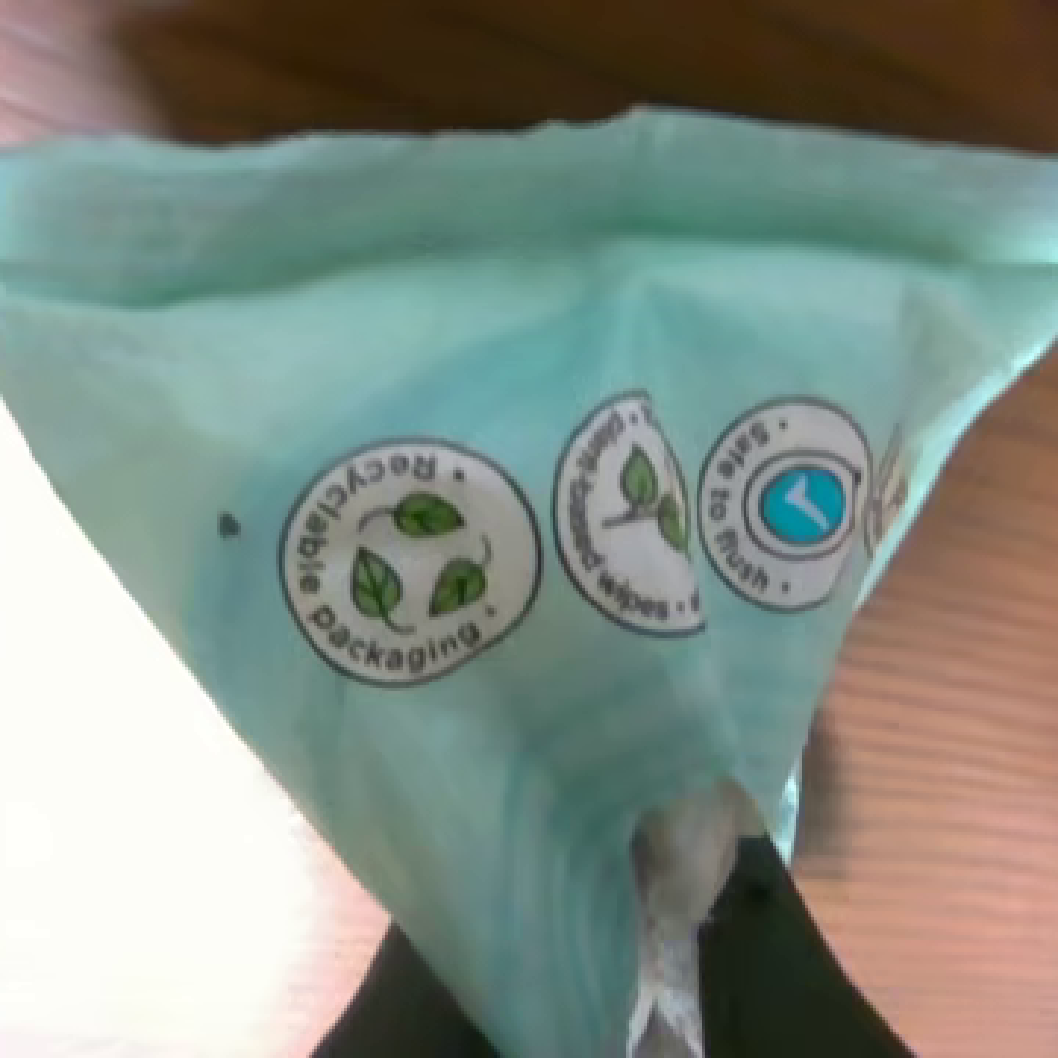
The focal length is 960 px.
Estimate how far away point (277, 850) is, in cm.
11.4
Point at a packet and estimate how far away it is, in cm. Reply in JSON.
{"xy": [495, 409], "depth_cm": 6.8}
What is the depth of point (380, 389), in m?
0.067
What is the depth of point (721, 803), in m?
0.071
